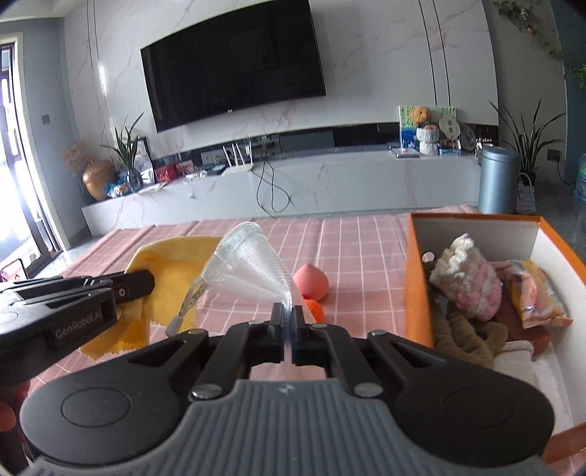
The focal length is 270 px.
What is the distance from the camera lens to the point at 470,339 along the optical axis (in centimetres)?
20.3

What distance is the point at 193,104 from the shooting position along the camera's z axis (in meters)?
1.574

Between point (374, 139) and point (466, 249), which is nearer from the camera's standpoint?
point (466, 249)

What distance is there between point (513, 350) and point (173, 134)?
2.189m

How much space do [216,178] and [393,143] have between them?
1165mm

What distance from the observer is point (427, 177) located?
1.414 meters

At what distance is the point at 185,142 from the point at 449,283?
2026mm

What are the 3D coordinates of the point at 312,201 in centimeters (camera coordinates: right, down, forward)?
(13.9, -27.8, 162.8)

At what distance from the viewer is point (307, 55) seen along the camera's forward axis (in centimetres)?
130.7

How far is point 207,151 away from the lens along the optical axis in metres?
1.844

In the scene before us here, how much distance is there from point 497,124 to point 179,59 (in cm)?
218.5

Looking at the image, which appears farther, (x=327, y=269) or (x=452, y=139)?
(x=452, y=139)

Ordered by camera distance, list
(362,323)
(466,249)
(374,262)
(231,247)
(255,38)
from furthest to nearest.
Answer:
1. (255,38)
2. (374,262)
3. (362,323)
4. (466,249)
5. (231,247)

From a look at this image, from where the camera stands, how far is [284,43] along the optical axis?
128.5 cm

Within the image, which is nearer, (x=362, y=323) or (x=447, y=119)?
(x=362, y=323)

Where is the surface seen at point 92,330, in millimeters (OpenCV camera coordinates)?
(-82, 35, 89)

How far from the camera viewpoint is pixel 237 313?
400 millimetres

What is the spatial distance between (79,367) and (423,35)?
2.094 meters

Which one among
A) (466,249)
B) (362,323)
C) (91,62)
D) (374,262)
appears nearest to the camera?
(466,249)

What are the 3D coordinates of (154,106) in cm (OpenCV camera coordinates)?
(-97.2, -101.7, 160.8)

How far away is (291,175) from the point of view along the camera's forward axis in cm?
157.4

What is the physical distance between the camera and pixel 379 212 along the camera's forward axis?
5.131ft

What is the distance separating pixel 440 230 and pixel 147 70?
81.97 inches
